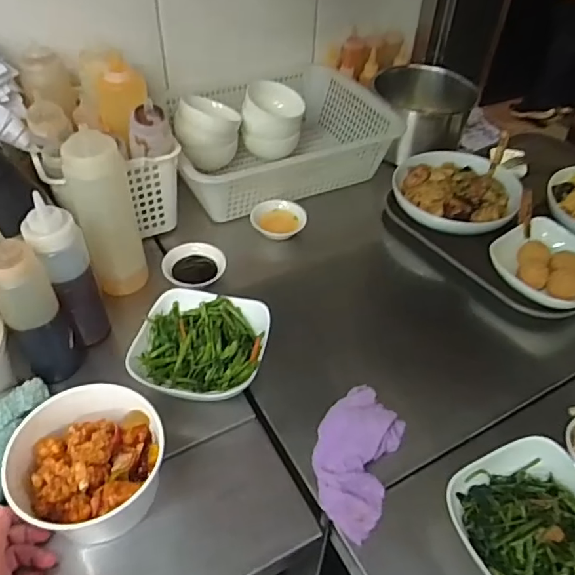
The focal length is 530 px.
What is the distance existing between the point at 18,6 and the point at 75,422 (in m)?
0.591

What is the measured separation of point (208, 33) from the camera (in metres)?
0.971

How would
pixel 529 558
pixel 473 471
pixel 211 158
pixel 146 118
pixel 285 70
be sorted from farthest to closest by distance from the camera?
pixel 285 70 > pixel 211 158 > pixel 146 118 > pixel 473 471 > pixel 529 558

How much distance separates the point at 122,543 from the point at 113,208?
1.240 feet

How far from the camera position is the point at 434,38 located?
3.379ft

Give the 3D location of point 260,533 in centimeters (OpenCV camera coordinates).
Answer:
(-2.6, 23.9, 51.5)

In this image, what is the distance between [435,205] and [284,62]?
17.58 inches

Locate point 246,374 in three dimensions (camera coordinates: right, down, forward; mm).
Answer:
(-46, 98, 595)

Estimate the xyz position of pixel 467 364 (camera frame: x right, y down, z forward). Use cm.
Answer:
(25.7, 10.9, 75.0)

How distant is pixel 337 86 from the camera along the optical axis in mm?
1020

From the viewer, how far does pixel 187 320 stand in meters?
0.649

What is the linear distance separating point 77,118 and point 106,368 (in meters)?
0.377

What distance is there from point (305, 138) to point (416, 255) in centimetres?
41.0

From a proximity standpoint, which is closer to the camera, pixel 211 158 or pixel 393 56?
pixel 211 158

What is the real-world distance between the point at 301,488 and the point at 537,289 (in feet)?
1.420

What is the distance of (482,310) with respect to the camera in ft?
2.428

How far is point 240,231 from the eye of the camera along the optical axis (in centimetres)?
84.1

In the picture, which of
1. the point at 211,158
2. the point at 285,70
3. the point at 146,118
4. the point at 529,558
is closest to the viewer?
the point at 529,558

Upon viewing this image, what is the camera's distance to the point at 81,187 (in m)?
0.612

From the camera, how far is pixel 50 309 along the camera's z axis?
1.863ft

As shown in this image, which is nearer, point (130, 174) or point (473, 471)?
point (473, 471)

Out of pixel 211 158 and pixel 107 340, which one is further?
pixel 211 158

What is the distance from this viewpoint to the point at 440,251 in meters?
0.791
